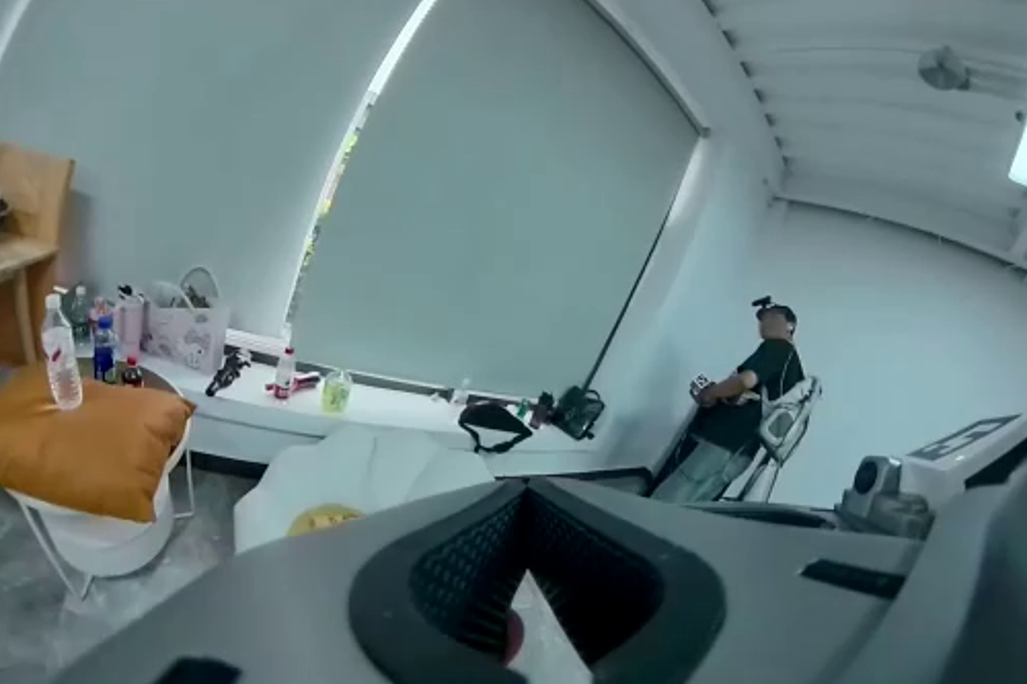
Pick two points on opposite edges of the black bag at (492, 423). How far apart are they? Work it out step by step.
Physical size ≈ 29.4 cm
Edges: (480, 403), (509, 450)
Size in pixels = √((509 - 480)² + (450 - 403)²) = 55 px
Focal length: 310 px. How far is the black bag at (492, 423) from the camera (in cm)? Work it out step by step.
Distance = focal length × physical size / size in pixels = 310 × 29.4 / 55 = 165.7 cm
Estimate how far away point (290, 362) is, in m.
0.95
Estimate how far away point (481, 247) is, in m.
1.35
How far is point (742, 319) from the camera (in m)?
2.49
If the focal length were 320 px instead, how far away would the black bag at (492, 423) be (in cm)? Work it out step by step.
Distance = focal length × physical size / size in pixels = 320 × 29.4 / 55 = 171.1 cm
